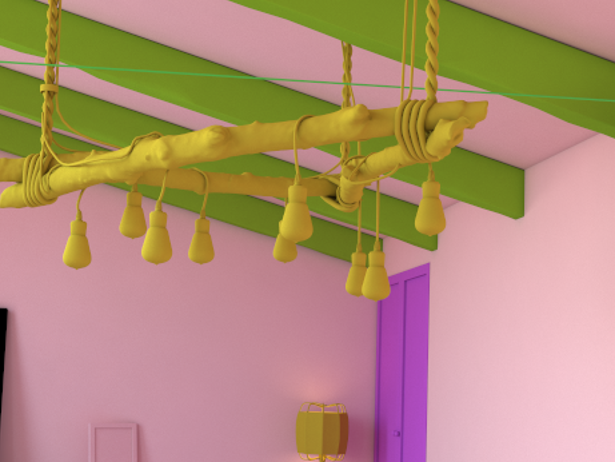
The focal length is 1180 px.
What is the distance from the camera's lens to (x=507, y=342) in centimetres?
710

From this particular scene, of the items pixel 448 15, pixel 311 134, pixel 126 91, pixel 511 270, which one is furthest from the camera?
pixel 126 91

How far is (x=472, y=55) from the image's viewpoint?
16.0 ft

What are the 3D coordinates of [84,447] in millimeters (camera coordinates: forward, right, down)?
(9931, -1861, 1816)

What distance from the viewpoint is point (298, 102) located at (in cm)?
679

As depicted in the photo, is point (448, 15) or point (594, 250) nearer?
point (448, 15)

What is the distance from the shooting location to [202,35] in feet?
20.7

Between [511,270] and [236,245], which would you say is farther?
[236,245]

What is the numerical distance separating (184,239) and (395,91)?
4.38m

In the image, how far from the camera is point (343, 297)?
412 inches

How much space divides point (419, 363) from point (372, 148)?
277cm

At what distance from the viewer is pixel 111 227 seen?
33.4 feet

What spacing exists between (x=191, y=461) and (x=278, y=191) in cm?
570

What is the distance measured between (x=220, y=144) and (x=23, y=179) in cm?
105

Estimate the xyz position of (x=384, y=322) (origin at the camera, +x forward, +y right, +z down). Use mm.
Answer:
(10291, 677, 799)

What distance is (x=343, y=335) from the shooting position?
34.2 feet

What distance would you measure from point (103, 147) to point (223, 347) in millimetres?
1979

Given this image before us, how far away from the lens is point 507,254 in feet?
23.6

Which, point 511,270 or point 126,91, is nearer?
point 511,270

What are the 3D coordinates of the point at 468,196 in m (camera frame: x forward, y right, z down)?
(6.90, 0.95, -0.20)

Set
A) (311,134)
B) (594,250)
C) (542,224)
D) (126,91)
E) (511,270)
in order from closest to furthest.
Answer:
(311,134)
(594,250)
(542,224)
(511,270)
(126,91)

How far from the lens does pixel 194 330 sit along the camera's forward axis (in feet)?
33.5

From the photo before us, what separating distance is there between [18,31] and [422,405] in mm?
4186
